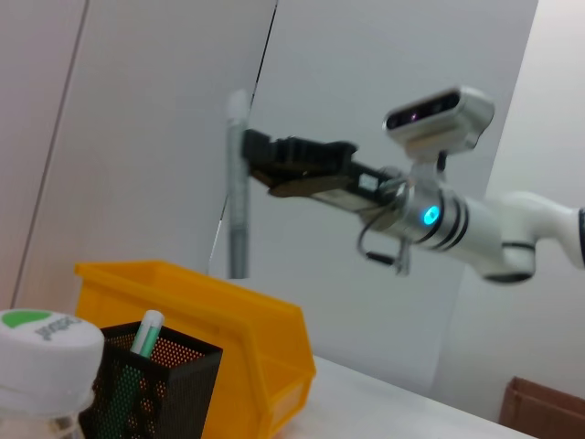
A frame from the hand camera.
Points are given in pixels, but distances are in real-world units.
The estimated distance from the spot at (565, 165) to the spot at (573, 80) is 15 in.
Measured in 3D, the distance from the spot at (135, 313) to the spot at (483, 74) is 26 in.
The distance of the spot at (344, 276) from the spot at (397, 150) is about 9 in.
